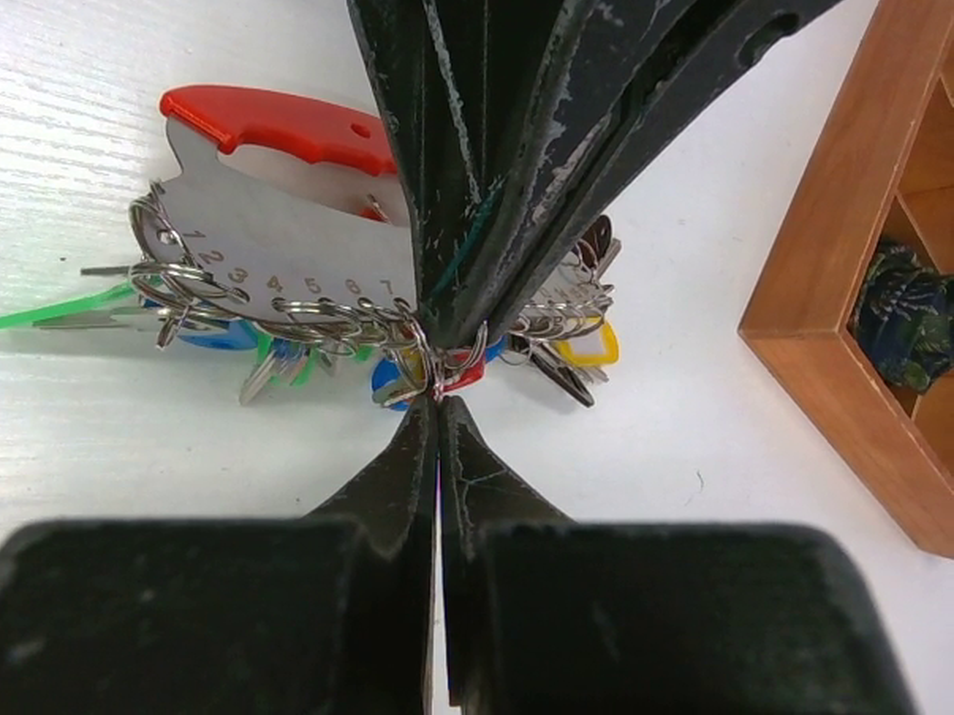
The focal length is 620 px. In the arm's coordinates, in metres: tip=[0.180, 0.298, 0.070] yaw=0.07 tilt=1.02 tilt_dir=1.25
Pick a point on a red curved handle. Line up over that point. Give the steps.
Red curved handle: pixel (315, 130)
Spot straight below the gripper: (341, 391)
Offset right in the image ≈ -0.018 m
Offset up in the image ≈ 0.075 m
Image right, in the arm's axes = (cos(yaw), sin(yaw)) = (cos(0.07), sin(0.07)) = (0.998, 0.070)
Image up, in the arm's axes = (-sin(yaw), cos(yaw)) = (-0.070, 0.998)
Move = offset right × image right + offset up × image up = -0.018 × (0.998, 0.070) + 0.075 × (-0.070, 0.998) = (-0.023, 0.074) m
New position = tip + move = (0.180, 0.298) + (-0.023, 0.074) = (0.157, 0.372) m
Length of the move = √((-0.023)² + 0.074²) = 0.077 m
Lined up already (within 0.02 m)? 0.077 ≥ 0.02, so no
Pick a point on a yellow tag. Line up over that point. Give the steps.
Yellow tag: pixel (597, 350)
Spot straight below the gripper: (341, 391)
Offset right in the image ≈ 0.102 m
Offset up in the image ≈ 0.014 m
Image right, in the arm's axes = (cos(yaw), sin(yaw)) = (cos(0.07), sin(0.07)) = (0.998, 0.070)
Image up, in the arm's axes = (-sin(yaw), cos(yaw)) = (-0.070, 0.998)
Move = offset right × image right + offset up × image up = 0.102 × (0.998, 0.070) + 0.014 × (-0.070, 0.998) = (0.101, 0.021) m
New position = tip + move = (0.180, 0.298) + (0.101, 0.021) = (0.281, 0.319) m
Length of the move = √(0.101² + 0.021²) = 0.103 m
Lined up already (within 0.02 m)? 0.103 ≥ 0.02, so no
